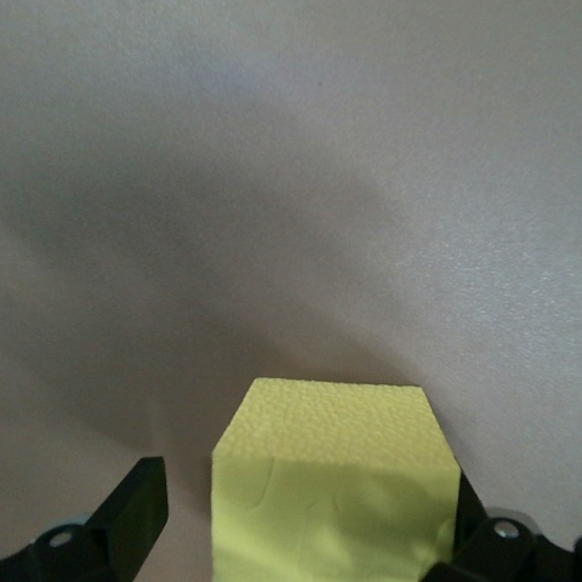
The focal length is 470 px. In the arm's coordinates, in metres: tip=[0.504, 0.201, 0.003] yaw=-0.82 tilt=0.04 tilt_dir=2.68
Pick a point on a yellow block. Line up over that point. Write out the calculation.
Yellow block: at (334, 479)
Spot straight below the gripper: (299, 463)
Error right in the image: about 0.013 m
Error up in the image: about 0.023 m (measured parallel to the ground, though from here the point appears below the landing spot)
Image right, in the arm's axes = (cos(yaw), sin(yaw)) = (cos(-0.82), sin(-0.82)) = (0.682, -0.731)
Image up, in the arm's axes = (-sin(yaw), cos(yaw)) = (0.731, 0.682)
Move = error right * image right + error up * image up = 0.013 * (0.682, -0.731) + 0.023 * (0.731, 0.682) = (0.026, 0.006) m
Goal = tip + move = (0.504, 0.201) + (0.026, 0.006) = (0.530, 0.207) m
Distance to move = sqrt(0.026^2 + 0.006^2) = 0.027 m
Lined up to begin with (within 0.02 m)? 0.027 >= 0.02, so no
